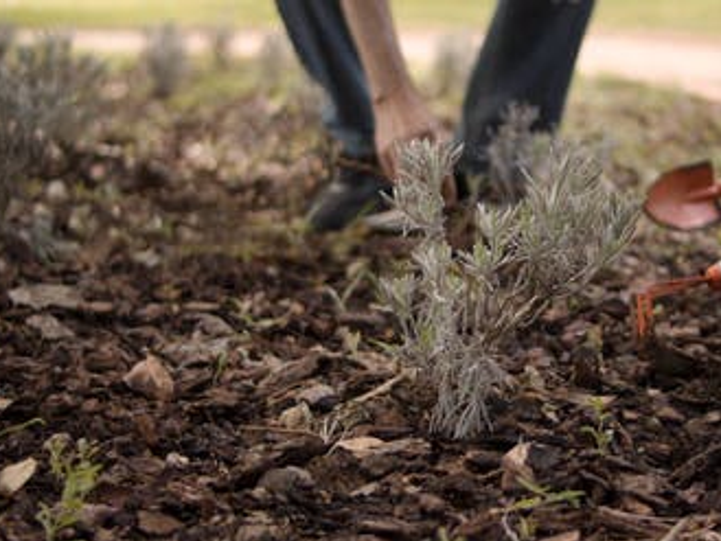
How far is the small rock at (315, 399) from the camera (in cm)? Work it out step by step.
Endpoints: (298, 392), (338, 400)
True span ≈ 3.3 cm
Span in pixels = sqrt((338 - 298)^2 + (400 - 392)^2) = 41 px
Focal length ≈ 2270 px
Depth = focal length * true span / span in pixels = 2270 * 3.3 / 41 = 182.7 cm
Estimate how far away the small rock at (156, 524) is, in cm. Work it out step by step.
Endpoints: (137, 521), (182, 526)
True span ≈ 3.2 cm
Span in pixels = sqrt((182 - 137)^2 + (526 - 521)^2) = 45 px
Depth = focal length * true span / span in pixels = 2270 * 3.2 / 45 = 161.4 cm
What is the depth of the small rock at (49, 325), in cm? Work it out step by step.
Endpoints: (25, 320), (74, 335)
True span ≈ 4.4 cm
Span in pixels = sqrt((74 - 25)^2 + (335 - 320)^2) = 51 px
Depth = focal length * true span / span in pixels = 2270 * 4.4 / 51 = 195.8 cm
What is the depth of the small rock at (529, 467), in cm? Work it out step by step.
Endpoints: (500, 462), (558, 462)
True span ≈ 4.3 cm
Span in pixels = 558 - 500 = 58 px
Depth = focal length * true span / span in pixels = 2270 * 4.3 / 58 = 168.3 cm
